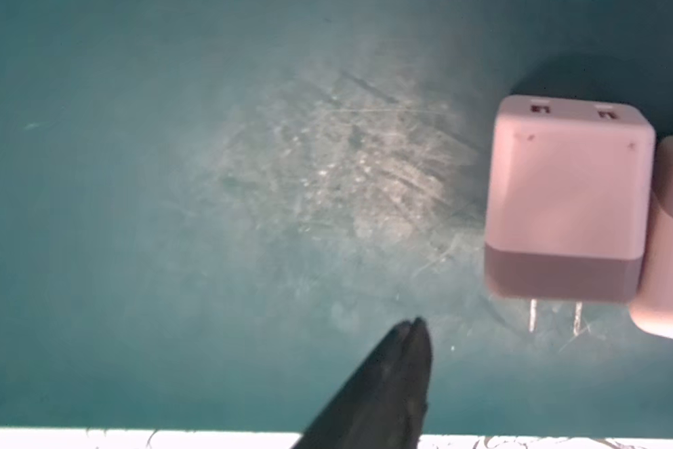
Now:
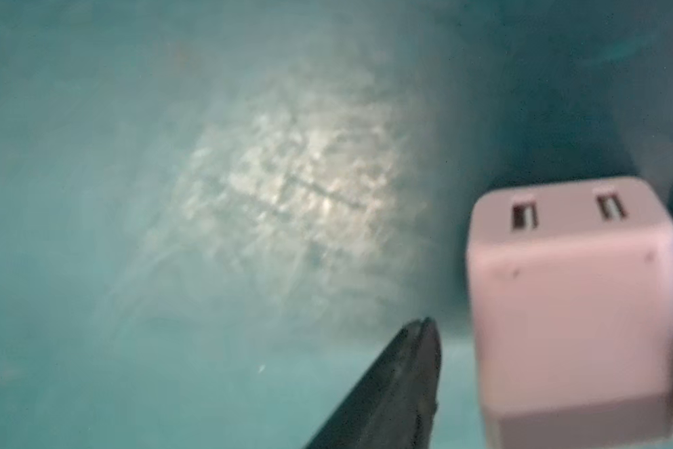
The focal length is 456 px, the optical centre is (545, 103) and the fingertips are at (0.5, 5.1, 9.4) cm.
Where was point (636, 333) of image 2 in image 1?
[614, 205]
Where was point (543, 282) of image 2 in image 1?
[550, 148]
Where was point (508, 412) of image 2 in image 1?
[506, 250]
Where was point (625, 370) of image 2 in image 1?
[602, 236]
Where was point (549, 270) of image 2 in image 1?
[556, 140]
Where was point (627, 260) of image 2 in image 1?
[615, 144]
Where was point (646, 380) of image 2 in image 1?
[617, 247]
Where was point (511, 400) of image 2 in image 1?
[510, 241]
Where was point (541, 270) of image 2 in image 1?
[549, 139]
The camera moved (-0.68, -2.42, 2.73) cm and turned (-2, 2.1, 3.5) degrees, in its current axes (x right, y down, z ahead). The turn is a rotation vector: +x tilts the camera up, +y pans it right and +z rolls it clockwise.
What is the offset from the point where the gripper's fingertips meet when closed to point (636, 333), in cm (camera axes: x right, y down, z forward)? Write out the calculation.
In image 1: (614, 205)
Lens distortion: small
With the camera's turn undone = (614, 205) rotated by (2, -2.1, -3.5) degrees = (602, 184)
Shift in y = 184 - 333 = -149 px
Pixels from centre = 184 - 103 = 81 px
Depth = (focal length * move down - pixels from centre * move ahead) / shift = (456 * (-2.42) - 81 * 2.73) / (-149) = (-1103.52 - 221.13) / (-149) = -1324.65 / (-149) = 8.9 cm
Right of the camera: about 1.8 cm
Down from the camera: about 4.2 cm
From the fingertips = (right, down, depth) - fingertips = (1.8, 4.2, 8.9) - (0.5, 5.1, 9.4) = (1.3, -0.9, -0.5) cm
Would closing now pinch that exact spot? maybe
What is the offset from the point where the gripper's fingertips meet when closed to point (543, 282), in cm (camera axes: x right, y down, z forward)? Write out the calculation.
In image 1: (550, 148)
Lens distortion: small
With the camera's turn undone = (550, 148) rotated by (2, -2.1, -3.5) degrees = (536, 132)
Shift in y = 132 - 282 = -150 px
Pixels from centre = 132 - 103 = 29 px
Depth = (focal length * move down - pixels from centre * move ahead) / shift = (456 * (-2.42) - 29 * 2.73) / (-150) = (-1103.52 - 79.17) / (-150) = -1182.69 / (-150) = 7.9 cm
Right of the camera: about 0.0 cm
Down from the camera: about 2.9 cm
From the fingertips = (right, down, depth) - fingertips = (0.0, 2.9, 7.9) - (0.5, 5.1, 9.4) = (-0.5, -2.2, -1.5) cm
Would closing now pinch that exact spot? no
